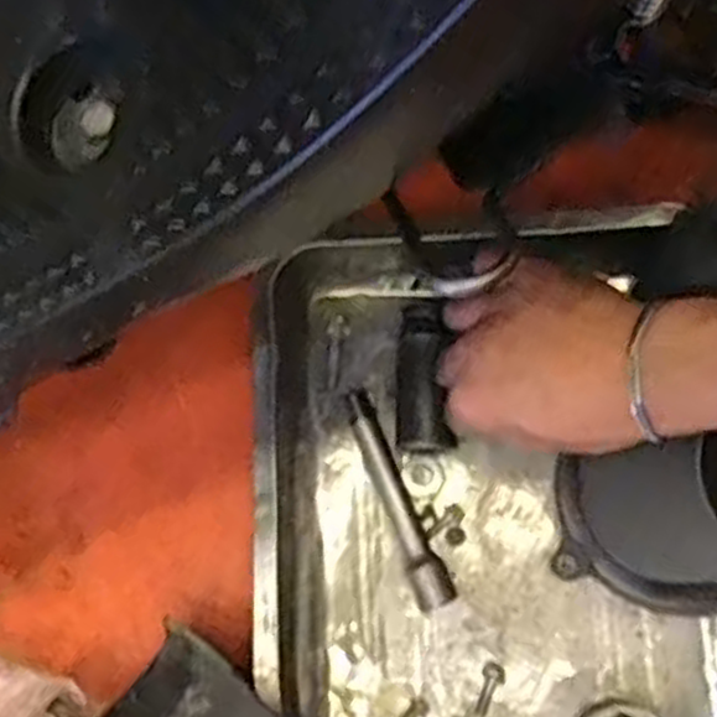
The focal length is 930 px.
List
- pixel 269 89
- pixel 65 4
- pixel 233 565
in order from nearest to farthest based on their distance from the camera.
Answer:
pixel 269 89 < pixel 65 4 < pixel 233 565

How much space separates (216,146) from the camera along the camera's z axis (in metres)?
0.214

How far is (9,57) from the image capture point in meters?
0.239

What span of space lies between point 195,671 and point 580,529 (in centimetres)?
20.4

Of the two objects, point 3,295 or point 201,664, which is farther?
point 201,664

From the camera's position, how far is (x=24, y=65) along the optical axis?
0.781 feet

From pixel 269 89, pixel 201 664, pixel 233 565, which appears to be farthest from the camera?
pixel 233 565

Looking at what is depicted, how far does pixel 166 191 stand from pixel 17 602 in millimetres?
363

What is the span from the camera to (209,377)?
1.764 ft

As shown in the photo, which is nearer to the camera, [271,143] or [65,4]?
[271,143]

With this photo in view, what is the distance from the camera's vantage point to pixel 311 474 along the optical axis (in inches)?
19.78

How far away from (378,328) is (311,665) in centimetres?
18.6

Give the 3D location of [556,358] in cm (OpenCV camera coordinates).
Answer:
(8.5, 0.0, 39.6)

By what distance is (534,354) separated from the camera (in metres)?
0.400

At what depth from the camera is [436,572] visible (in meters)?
0.475

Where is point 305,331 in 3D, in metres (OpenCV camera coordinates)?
(-0.030, -0.015, 0.521)

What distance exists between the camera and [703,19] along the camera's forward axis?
0.546m

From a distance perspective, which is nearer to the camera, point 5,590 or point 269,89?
point 269,89

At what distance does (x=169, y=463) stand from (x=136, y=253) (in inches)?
12.63

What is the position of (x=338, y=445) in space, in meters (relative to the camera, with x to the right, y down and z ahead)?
(-0.011, 0.048, 0.506)

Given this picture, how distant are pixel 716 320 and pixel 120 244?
0.236m

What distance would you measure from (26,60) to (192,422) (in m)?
0.316

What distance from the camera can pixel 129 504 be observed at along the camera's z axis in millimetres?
524
